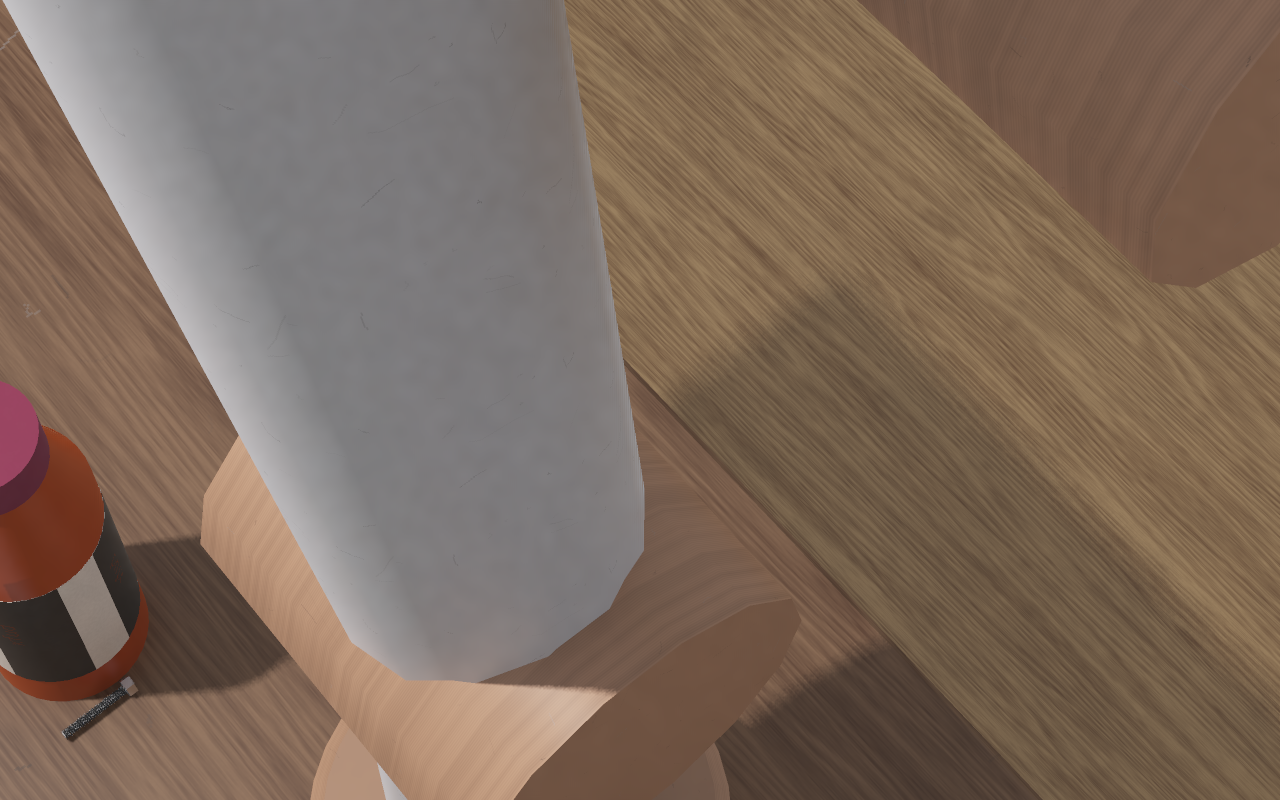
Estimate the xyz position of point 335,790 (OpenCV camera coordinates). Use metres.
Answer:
(-0.076, 0.097, 0.627)

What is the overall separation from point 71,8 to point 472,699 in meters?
0.22

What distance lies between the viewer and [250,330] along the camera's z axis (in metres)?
0.32

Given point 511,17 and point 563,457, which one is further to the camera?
point 563,457

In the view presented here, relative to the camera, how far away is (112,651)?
660 mm

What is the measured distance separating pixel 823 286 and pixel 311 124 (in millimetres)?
1509

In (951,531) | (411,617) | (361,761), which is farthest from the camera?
(951,531)

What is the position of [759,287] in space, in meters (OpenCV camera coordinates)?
(0.084, -0.079, 1.765)

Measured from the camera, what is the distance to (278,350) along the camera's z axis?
321mm

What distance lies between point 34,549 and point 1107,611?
1.16m

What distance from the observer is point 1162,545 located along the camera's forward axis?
168.0 cm

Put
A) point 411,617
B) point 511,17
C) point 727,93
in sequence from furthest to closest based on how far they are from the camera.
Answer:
point 727,93, point 411,617, point 511,17

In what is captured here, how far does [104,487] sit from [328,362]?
1.304 feet

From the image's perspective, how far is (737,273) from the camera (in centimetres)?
177.0

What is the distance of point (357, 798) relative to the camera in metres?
0.63

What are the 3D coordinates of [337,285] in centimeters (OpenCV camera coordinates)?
(-3.6, -1.4, 30.1)

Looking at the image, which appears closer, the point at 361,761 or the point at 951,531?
the point at 361,761

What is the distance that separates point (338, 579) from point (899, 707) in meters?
0.29

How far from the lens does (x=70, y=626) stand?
63.3 cm

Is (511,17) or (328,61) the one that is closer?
(328,61)

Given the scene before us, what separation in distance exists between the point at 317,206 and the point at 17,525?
330 mm

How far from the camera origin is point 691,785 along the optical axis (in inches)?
24.75

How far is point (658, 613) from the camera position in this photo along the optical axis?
0.45 meters
